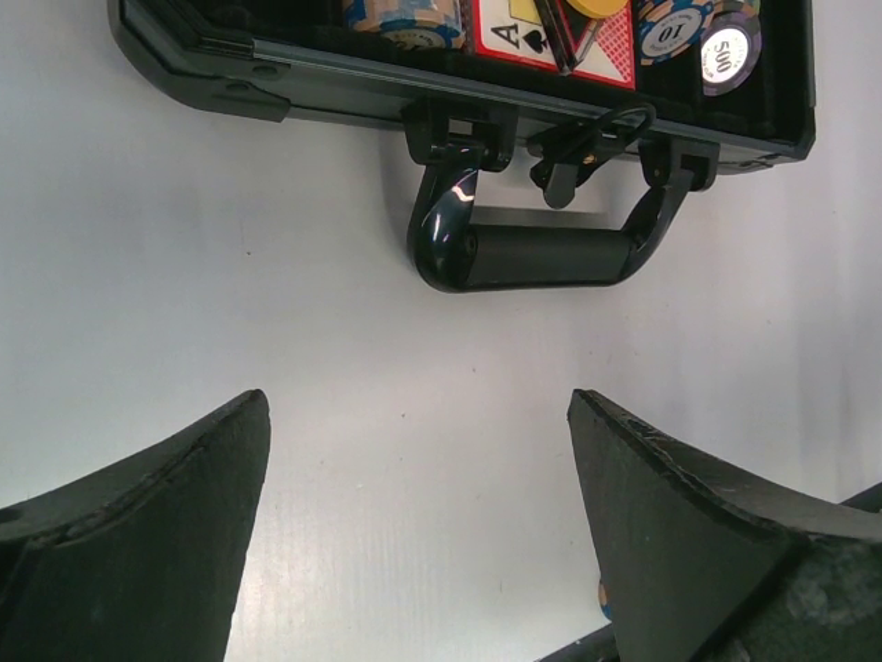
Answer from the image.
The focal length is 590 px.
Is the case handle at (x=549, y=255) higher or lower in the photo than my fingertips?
higher
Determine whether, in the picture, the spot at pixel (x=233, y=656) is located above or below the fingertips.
below
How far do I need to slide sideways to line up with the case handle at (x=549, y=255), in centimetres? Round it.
right: 5
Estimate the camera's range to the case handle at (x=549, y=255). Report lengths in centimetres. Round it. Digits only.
24
